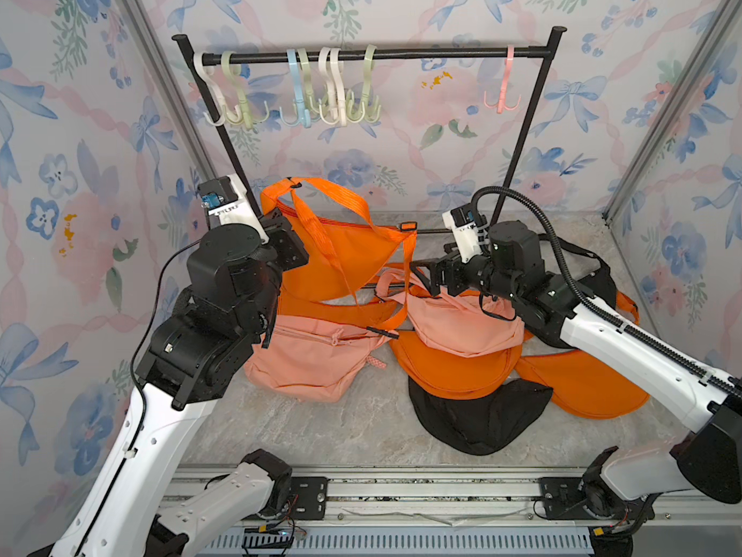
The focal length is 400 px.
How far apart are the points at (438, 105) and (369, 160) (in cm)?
24.8
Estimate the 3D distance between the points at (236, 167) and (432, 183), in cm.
56.1
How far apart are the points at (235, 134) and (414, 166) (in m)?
0.49
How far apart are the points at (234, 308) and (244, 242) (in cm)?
6.6
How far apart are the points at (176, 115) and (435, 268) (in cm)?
76.6
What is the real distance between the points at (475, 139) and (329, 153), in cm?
40.0
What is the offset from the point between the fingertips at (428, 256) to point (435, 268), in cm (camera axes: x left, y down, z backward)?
-0.3, 2.0, 10.5
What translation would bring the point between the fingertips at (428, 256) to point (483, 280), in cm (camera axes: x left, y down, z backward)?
-7.9, 3.9, 11.6
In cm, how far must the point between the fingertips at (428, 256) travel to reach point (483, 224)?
15.0
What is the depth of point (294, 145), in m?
1.08
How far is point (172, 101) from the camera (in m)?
0.94
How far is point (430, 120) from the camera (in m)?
1.05
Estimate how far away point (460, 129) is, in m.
1.06
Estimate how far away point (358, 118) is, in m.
0.74
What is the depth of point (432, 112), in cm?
102.1
